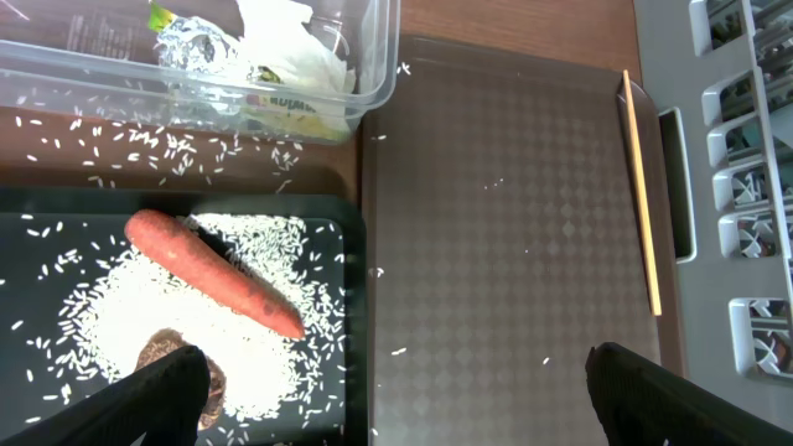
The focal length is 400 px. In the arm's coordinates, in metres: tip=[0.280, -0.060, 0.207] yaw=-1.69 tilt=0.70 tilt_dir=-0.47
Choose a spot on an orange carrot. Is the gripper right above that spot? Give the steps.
Orange carrot: pixel (166, 242)
Spot straight below the gripper: (316, 323)
Error right in the picture ≈ -0.099 m
Error up in the picture ≈ 0.051 m
Picture right, in the arm's axes = (cos(yaw), sin(yaw)) = (cos(-1.69), sin(-1.69)) = (-0.119, -0.993)
Picture up, in the arm's axes = (-sin(yaw), cos(yaw)) = (0.993, -0.119)
Move = error right · picture right + error up · picture up = -0.099 · (-0.119, -0.993) + 0.051 · (0.993, -0.119) = (0.062, 0.092) m
Target = tip + move = (0.280, -0.060) + (0.062, 0.092) = (0.342, 0.032) m
Distance to move = √(0.062² + 0.092²) = 0.111 m
Lined up (within 0.02 m)? 0.111 ≥ 0.02, so no
